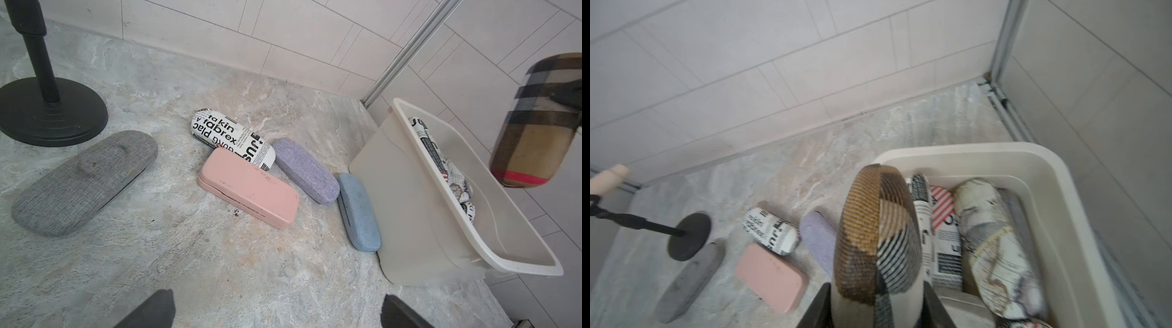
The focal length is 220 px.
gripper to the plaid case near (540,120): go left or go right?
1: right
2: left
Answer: 1
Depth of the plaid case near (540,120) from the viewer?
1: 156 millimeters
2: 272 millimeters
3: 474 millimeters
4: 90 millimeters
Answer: 2
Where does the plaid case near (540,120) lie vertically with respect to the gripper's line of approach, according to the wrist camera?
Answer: 13 millimeters up
